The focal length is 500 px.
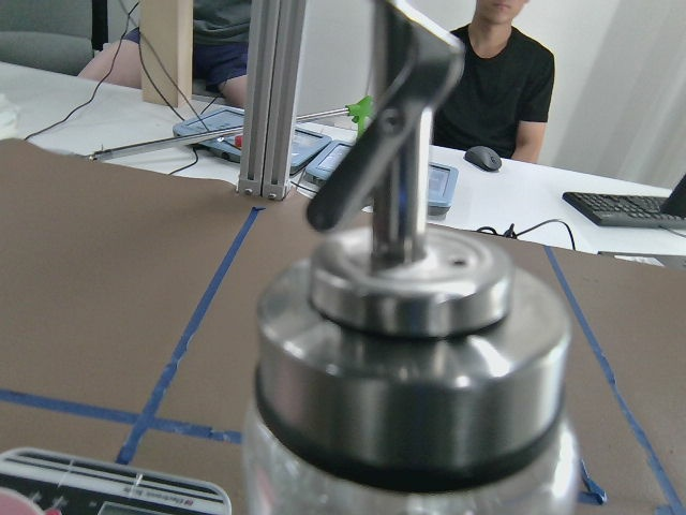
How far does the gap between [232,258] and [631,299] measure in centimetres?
48.8

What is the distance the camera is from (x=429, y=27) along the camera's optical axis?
144 mm

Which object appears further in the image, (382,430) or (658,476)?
(658,476)

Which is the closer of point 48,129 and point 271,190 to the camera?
point 271,190

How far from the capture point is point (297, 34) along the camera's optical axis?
22.19 inches

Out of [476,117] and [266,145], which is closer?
[266,145]

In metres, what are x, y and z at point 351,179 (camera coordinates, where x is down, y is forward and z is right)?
(-0.024, 0.154, 0.002)

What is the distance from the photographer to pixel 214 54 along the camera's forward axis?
59.24 inches

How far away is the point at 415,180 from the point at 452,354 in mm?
56

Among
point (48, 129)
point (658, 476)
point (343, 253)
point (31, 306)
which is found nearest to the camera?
point (343, 253)

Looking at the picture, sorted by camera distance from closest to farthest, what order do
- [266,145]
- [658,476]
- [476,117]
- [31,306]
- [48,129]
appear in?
1. [658,476]
2. [31,306]
3. [266,145]
4. [48,129]
5. [476,117]

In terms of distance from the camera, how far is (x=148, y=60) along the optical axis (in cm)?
121.0

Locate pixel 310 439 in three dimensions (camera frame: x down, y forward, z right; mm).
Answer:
(58, 156, -11)

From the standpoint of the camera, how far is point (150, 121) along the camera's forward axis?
1143mm

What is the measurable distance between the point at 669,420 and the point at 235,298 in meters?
0.417

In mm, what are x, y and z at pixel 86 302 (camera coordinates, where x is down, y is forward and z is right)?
(42, 454, -236)

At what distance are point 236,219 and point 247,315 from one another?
18.8 centimetres

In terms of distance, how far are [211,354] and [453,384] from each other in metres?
0.316

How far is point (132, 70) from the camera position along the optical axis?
1371 mm

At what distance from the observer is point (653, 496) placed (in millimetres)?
370

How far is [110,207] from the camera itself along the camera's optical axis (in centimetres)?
60.2

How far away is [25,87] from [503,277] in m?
1.405

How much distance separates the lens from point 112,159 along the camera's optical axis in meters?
0.903
